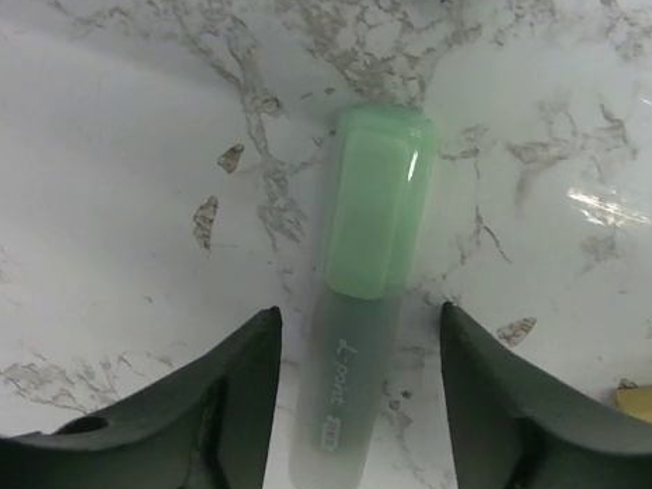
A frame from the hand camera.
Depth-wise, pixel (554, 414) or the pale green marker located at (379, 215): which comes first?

pixel (554, 414)

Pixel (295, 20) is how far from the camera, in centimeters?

about 13.4 centimeters

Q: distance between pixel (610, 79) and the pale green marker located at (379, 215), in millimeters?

about 60 millimeters

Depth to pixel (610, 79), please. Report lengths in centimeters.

about 11.9 centimeters

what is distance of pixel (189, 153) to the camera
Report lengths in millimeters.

about 154 millimeters

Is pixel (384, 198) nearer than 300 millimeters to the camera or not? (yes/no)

yes

